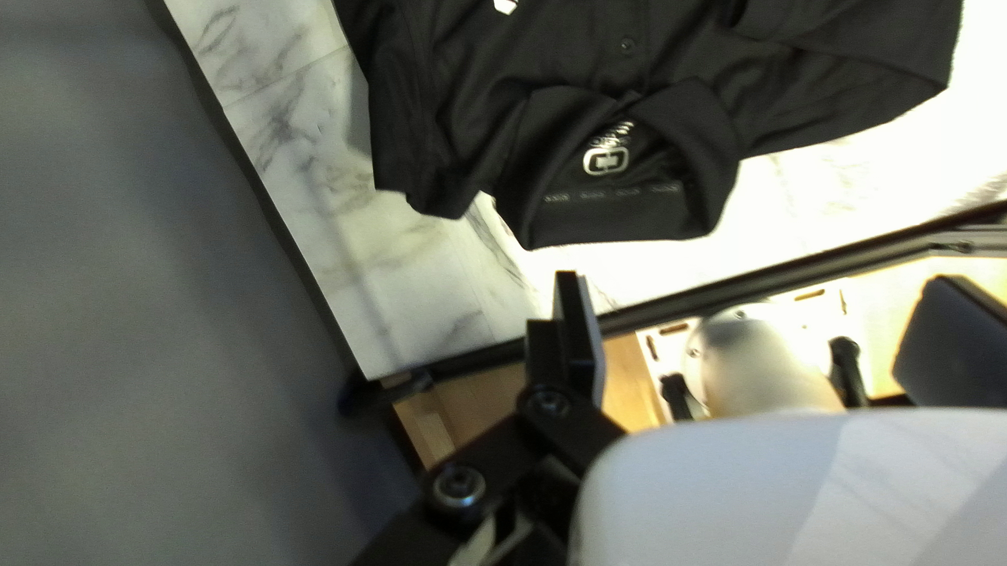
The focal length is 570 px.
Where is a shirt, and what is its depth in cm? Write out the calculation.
Pixel: (582, 107)
Endpoints: (371, 124), (877, 124)
Size in the image = 877 - 371 = 506 px
Real size ~ 39.2 cm
Distance from the camera = focal length * real size / size in the image = 570 * 39.2 / 506 = 44.2 cm
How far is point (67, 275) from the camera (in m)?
0.392
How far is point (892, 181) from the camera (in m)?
0.447
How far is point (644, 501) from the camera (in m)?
0.067
